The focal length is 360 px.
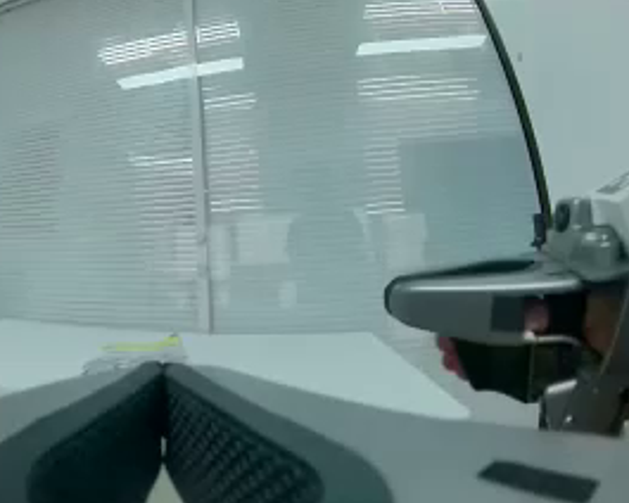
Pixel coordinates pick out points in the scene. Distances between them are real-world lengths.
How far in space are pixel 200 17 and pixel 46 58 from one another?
64.3cm

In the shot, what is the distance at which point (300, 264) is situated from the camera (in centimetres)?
106.3

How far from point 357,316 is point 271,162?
50.4 cm

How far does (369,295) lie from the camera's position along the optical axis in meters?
1.084

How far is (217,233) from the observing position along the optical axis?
1038 mm

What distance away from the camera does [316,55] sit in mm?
1067

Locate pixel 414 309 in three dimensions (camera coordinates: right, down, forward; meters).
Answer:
(0.058, 0.034, 0.226)

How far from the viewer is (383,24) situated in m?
1.089

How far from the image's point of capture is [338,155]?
107.3 cm

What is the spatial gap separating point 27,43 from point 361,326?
63.48 inches

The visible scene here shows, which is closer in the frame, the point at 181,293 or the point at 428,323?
the point at 428,323

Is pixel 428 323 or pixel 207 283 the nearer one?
pixel 428 323

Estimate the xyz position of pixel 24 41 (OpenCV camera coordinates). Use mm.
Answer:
(-1101, -852, 946)

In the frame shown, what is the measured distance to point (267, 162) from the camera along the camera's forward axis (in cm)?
105.1

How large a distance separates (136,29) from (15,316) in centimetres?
115.7

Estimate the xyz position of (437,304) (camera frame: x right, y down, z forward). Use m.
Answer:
(0.069, 0.030, 0.215)

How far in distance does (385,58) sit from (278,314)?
843 mm

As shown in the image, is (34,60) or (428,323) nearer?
(428,323)

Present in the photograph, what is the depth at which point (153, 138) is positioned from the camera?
1017 millimetres

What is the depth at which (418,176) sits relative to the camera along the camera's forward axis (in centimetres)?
109.7

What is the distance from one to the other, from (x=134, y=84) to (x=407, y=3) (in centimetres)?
97.3
